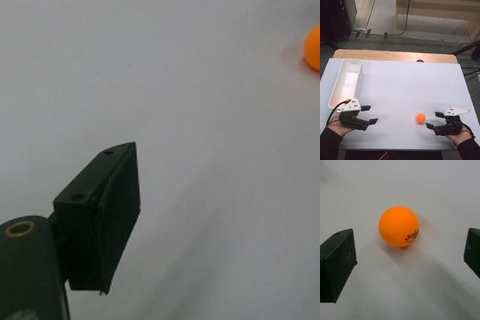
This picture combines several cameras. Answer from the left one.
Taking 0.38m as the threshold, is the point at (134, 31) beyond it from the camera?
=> no
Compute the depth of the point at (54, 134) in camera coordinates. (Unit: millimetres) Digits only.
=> 207
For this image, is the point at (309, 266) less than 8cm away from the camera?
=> no
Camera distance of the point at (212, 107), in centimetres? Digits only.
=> 22.6
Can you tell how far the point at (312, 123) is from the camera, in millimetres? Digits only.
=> 220
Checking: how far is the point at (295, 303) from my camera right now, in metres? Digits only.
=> 0.146
